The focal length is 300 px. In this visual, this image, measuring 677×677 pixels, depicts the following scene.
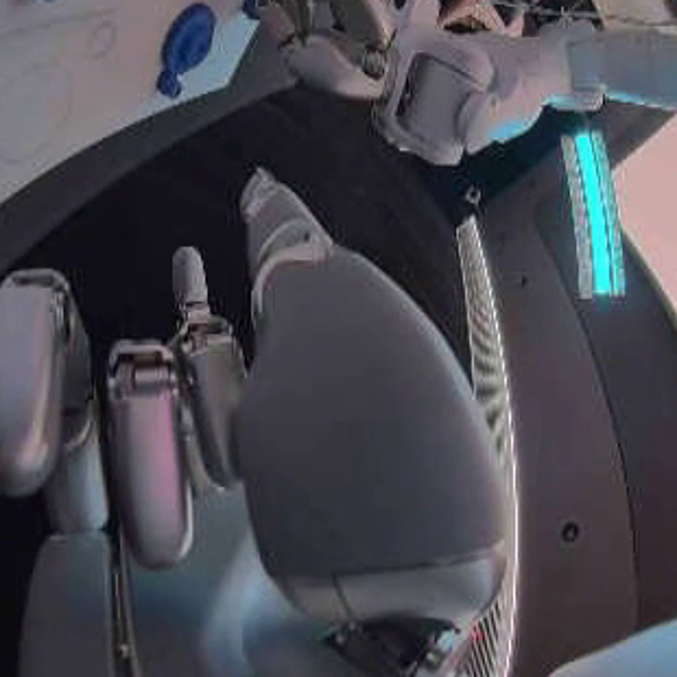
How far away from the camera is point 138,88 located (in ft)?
0.602

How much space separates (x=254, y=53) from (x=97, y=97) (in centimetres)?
30.0

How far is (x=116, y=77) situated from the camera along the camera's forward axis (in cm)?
15.0

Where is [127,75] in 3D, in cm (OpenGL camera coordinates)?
(-16.4, 17.6, -16.0)

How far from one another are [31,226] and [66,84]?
0.428 feet

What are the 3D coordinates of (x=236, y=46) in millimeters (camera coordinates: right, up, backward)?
(-114, 301, -289)

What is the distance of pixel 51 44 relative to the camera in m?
0.078

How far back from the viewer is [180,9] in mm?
158

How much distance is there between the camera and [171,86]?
0.683 feet

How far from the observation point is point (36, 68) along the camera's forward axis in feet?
0.255

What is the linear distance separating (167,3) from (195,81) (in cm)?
13.7

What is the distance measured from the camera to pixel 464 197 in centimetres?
271.4

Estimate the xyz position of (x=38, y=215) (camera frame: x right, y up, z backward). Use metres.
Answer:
(-0.270, 0.089, -0.165)

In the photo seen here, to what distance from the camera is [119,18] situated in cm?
11.2

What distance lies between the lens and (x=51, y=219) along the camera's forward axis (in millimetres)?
186
